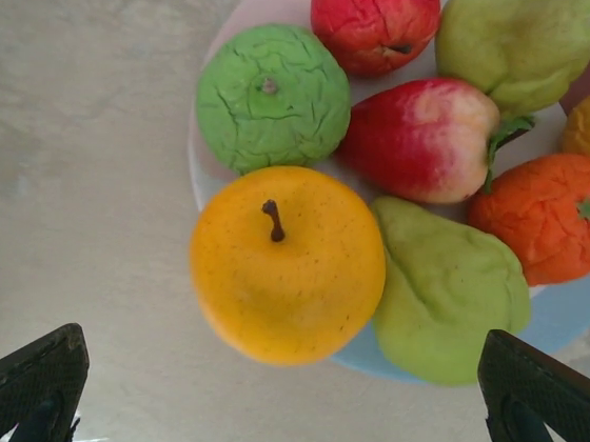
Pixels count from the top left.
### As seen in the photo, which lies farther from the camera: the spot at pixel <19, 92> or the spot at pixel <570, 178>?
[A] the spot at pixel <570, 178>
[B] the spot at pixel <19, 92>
[B]

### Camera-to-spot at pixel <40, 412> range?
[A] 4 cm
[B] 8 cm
[B]

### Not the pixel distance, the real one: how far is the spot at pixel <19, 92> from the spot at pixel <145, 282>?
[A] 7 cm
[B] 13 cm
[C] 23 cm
[B]

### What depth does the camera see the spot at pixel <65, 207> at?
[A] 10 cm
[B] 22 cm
[B]

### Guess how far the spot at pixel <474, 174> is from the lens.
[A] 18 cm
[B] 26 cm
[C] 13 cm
[A]

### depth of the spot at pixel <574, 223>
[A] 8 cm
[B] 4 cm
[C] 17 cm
[C]

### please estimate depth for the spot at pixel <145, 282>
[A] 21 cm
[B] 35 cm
[A]

